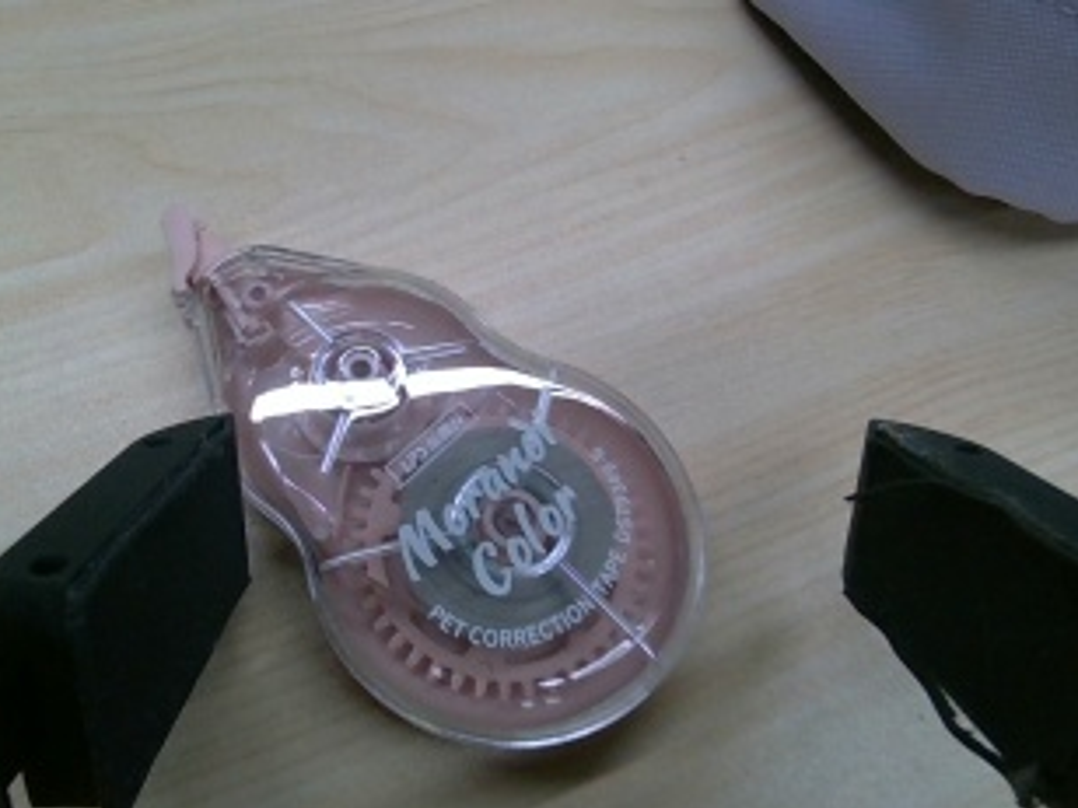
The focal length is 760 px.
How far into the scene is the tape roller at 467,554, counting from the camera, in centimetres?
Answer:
Looks like 9.9 cm.
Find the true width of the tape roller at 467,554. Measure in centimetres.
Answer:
4.8 cm
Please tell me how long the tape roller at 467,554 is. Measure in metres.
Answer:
0.076 m.
